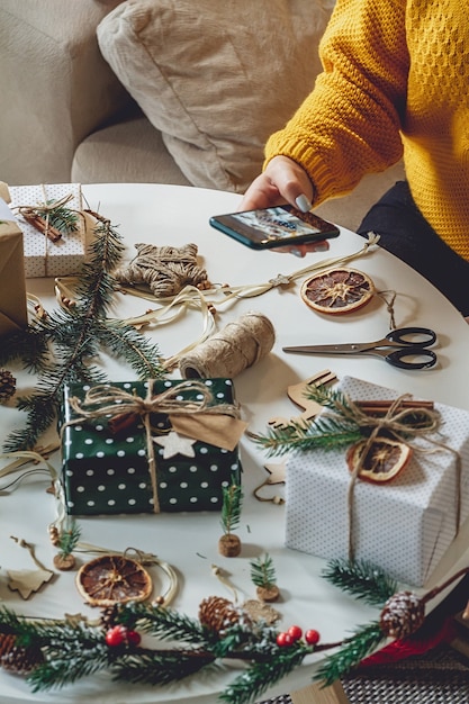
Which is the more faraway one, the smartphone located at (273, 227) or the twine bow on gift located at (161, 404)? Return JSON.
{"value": "smartphone"}
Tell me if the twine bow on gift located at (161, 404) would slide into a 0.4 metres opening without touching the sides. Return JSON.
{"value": true}
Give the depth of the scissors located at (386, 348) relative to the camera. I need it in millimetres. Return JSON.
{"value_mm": 1659}
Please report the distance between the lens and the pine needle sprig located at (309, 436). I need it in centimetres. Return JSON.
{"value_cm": 138.4}
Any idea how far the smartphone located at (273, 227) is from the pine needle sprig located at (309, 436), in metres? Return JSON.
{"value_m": 0.406}
